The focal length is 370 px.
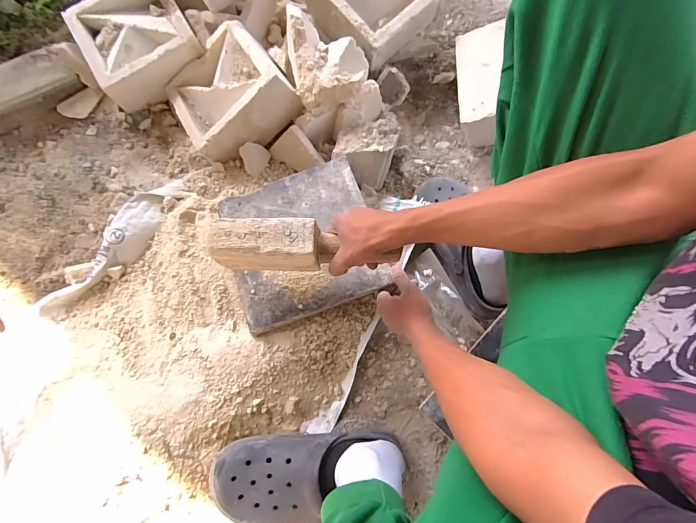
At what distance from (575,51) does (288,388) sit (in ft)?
1.794

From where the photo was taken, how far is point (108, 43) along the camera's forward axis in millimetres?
720

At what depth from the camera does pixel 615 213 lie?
315mm

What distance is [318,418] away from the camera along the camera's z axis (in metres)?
0.601

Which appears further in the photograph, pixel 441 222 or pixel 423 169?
pixel 423 169

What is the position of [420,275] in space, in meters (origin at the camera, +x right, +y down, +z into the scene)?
(0.129, 0.025, 0.664)

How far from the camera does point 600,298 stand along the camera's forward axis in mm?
336

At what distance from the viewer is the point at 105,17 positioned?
2.391 feet

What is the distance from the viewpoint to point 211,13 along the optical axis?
75.3 centimetres

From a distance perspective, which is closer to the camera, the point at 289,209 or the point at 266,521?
the point at 266,521

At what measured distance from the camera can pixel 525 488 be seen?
0.763 ft

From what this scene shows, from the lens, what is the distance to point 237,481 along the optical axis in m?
0.498

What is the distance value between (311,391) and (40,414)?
0.424 m

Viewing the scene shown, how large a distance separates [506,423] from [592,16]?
344mm

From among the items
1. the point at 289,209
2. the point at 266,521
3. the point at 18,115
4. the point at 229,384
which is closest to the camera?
the point at 266,521

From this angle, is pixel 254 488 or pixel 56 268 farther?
pixel 56 268

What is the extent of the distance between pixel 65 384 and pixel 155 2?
0.744 m

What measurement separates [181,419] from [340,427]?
238 millimetres

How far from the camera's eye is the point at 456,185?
2.201 feet

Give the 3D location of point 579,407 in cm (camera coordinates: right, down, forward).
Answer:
(18.4, 11.6, 29.8)

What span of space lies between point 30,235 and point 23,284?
0.308ft

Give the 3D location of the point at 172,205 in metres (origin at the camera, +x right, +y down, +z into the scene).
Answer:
(-0.323, -0.104, 0.689)

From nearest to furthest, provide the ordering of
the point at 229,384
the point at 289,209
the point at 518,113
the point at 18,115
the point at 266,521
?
the point at 518,113 → the point at 266,521 → the point at 229,384 → the point at 289,209 → the point at 18,115
